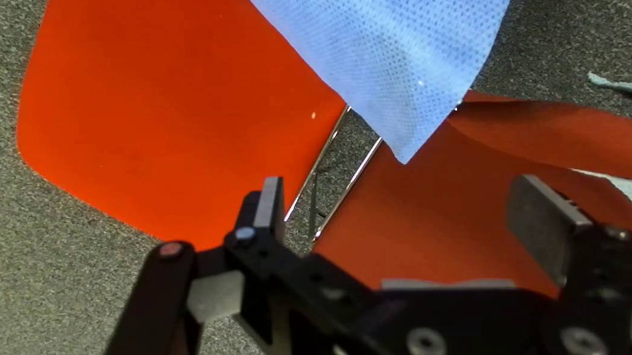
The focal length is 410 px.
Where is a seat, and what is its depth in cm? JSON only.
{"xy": [178, 107], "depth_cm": 58.9}
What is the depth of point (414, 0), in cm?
21.4
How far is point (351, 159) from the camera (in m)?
1.065
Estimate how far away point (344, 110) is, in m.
0.571
